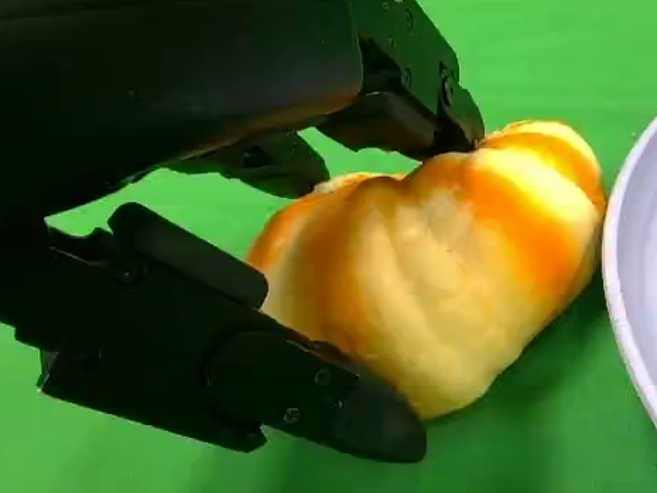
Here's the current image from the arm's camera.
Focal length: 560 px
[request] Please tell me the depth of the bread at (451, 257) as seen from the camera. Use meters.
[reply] 0.124
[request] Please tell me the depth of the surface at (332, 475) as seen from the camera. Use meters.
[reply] 0.141
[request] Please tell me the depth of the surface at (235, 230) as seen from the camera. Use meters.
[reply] 0.249
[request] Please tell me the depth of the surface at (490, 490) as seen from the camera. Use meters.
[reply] 0.119
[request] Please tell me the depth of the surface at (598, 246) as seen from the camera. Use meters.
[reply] 0.131
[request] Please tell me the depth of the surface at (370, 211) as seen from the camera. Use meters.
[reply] 0.129
